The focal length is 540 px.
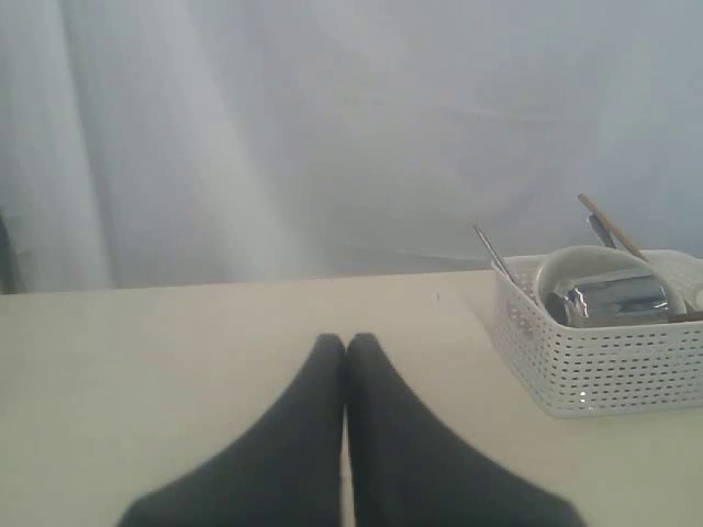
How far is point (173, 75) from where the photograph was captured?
69.9 centimetres

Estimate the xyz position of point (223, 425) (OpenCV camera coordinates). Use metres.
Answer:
(-0.104, 0.152, 0.444)

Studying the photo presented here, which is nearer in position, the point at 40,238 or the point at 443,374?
the point at 443,374

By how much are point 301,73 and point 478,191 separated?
13.42 inches

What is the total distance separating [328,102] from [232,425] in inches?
18.45

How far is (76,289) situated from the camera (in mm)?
810

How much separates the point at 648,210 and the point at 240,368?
2.516ft

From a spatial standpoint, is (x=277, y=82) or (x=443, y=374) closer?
(x=443, y=374)

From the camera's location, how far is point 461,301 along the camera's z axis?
26.57 inches

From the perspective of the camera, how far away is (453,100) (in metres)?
0.781

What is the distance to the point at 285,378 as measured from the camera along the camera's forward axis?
0.509 meters

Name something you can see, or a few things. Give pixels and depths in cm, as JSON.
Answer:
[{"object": "basket", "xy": [599, 368], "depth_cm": 43.4}]

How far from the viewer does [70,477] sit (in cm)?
38.9

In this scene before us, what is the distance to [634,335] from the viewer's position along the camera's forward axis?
0.421m

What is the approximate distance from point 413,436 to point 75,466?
411mm

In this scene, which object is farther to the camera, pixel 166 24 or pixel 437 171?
pixel 437 171

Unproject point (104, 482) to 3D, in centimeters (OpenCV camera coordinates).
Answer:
(-17.3, 17.2, 38.5)

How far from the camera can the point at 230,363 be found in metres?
0.531
